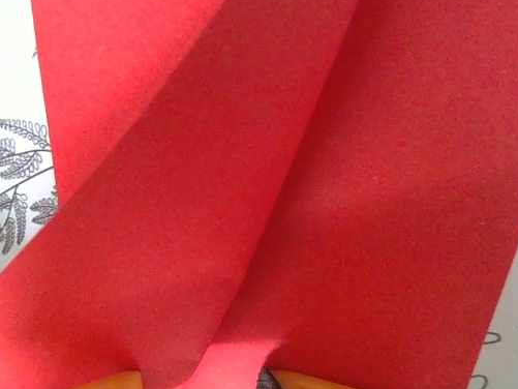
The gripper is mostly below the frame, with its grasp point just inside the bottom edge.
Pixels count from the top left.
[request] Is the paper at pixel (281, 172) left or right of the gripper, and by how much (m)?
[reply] right by 0.013 m
